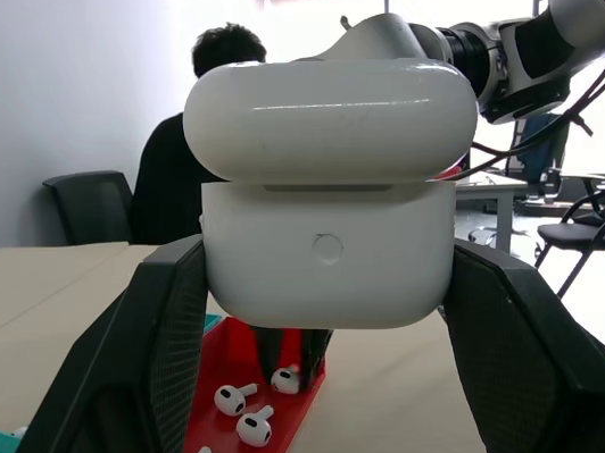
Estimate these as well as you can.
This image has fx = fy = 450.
Prompt: The spot at pixel [148, 344] and the spot at pixel [455, 316]: which is further from the camera?
Response: The spot at pixel [455, 316] sits farther back.

Prompt: Given the spot at pixel [306, 103] and the spot at pixel [586, 63], return the one closer to the camera.
Response: The spot at pixel [306, 103] is nearer the lens.

Prompt: depth from camera for the spot at pixel [532, 298]
[m]
Response: 0.069 m or so.

